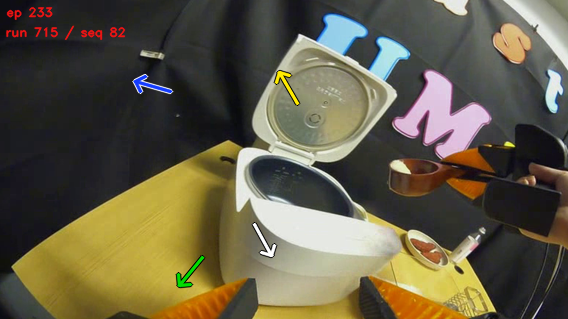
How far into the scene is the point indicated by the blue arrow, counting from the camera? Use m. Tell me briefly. Depth: 0.666 meters.
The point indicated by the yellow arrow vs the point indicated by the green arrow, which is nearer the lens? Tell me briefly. Closer: the point indicated by the green arrow
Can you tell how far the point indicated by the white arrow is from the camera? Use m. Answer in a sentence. Its depth is about 0.214 meters.
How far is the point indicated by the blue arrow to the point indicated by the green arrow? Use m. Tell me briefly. Roughly 0.754 meters.
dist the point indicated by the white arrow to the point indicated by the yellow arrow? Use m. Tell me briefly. 0.326 meters or so.
